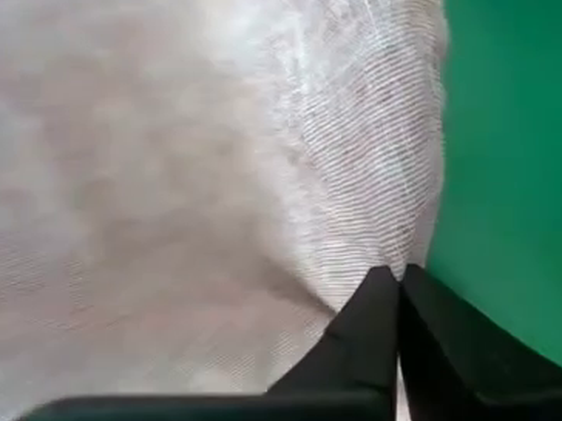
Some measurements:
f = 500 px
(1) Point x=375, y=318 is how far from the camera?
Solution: Point x=375, y=318 sits about 77 millimeters away.
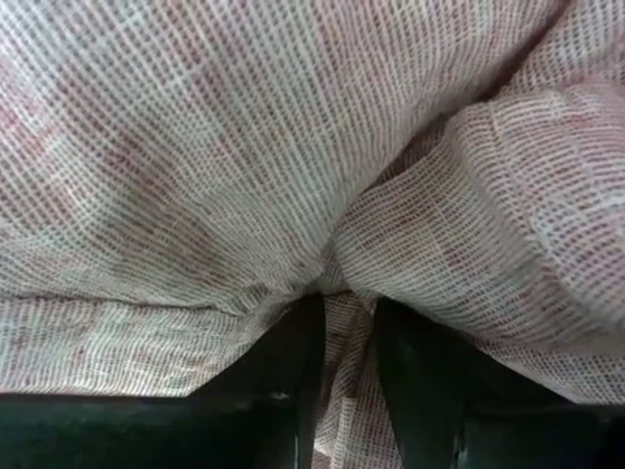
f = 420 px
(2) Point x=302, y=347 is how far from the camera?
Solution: Point x=302, y=347 sits about 74 millimeters away.
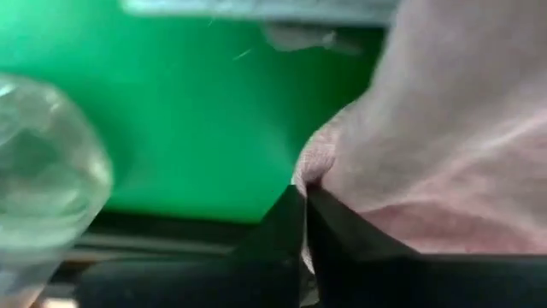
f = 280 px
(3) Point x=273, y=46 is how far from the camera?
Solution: Point x=273, y=46 sits about 109 millimeters away.
